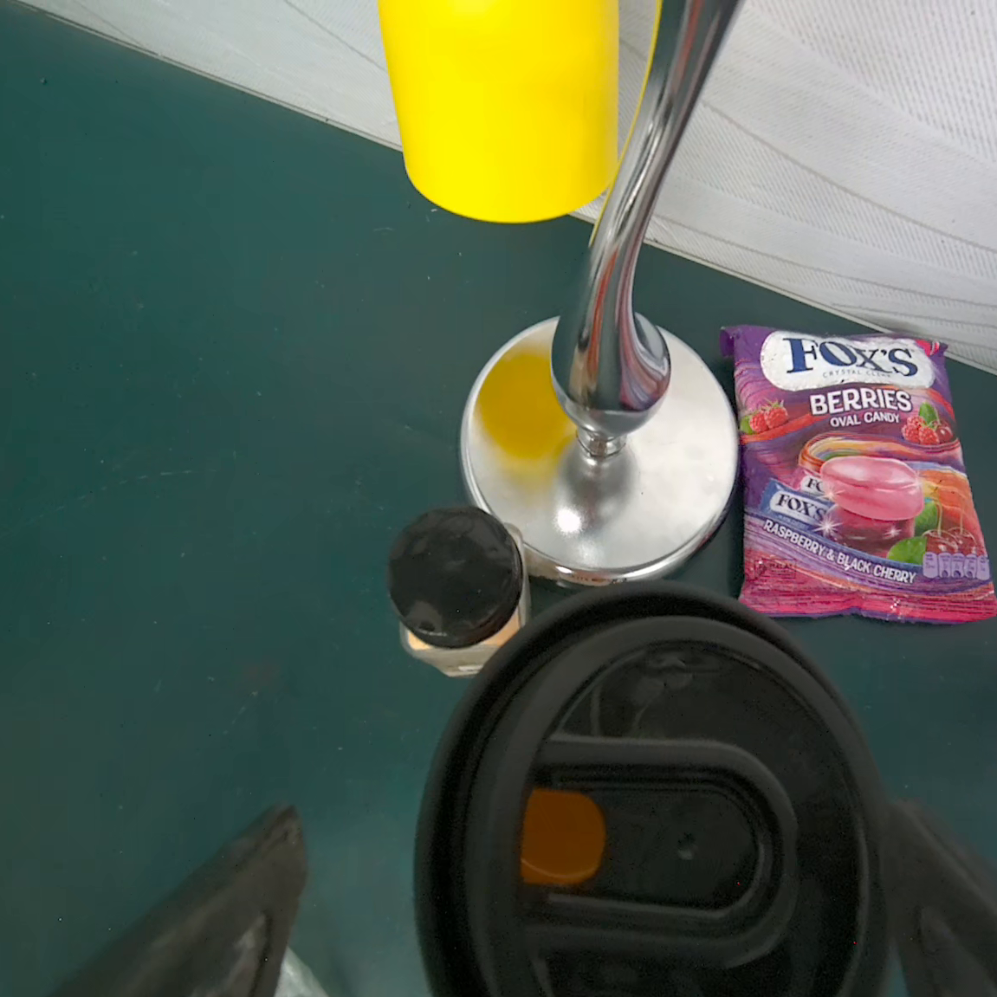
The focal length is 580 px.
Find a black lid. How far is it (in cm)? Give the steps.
Location: (454, 560)
Endpoints: (456, 507), (456, 647)
Span in the image = 647 - 507 = 140 px
True span: about 4.3 cm
Depth = focal length * true span / span in the image = 580 * 4.3 / 140 = 17.8 cm
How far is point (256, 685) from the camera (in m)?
0.27
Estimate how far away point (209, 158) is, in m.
0.37
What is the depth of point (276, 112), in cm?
38.5
